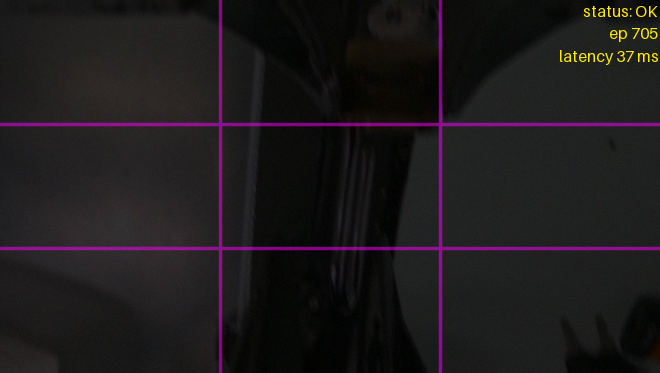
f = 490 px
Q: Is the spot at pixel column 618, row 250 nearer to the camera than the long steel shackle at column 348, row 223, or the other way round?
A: the long steel shackle at column 348, row 223
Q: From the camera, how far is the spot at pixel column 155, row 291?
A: about 53 cm
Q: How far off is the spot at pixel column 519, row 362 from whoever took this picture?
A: about 40 cm
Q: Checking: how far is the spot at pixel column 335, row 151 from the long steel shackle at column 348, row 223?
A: about 26 cm
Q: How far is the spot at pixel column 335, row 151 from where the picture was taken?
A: about 41 cm
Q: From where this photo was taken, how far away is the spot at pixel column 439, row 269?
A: about 41 cm
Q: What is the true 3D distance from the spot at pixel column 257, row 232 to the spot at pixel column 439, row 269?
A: about 17 cm
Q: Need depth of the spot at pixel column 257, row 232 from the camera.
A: about 46 cm
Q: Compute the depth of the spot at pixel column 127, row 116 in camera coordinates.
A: about 48 cm
